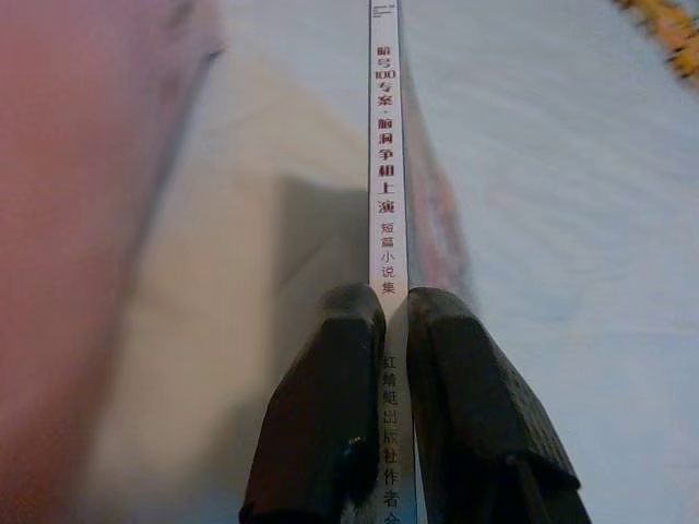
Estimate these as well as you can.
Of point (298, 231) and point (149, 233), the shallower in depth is point (149, 233).
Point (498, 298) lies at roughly 26.7 centimetres from the camera.
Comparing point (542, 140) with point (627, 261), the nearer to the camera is point (627, 261).
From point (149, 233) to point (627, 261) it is 33.8 centimetres.
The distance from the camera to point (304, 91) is 30.6 centimetres.
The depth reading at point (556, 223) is 33.6 centimetres.
